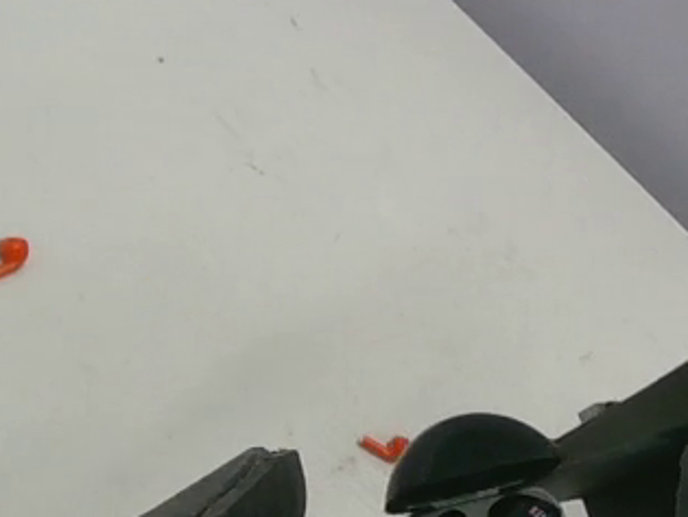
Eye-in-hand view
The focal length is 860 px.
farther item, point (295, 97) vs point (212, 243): point (295, 97)
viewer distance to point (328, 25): 0.69m
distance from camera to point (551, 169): 0.69m
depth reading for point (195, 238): 0.54m
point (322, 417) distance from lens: 0.50m
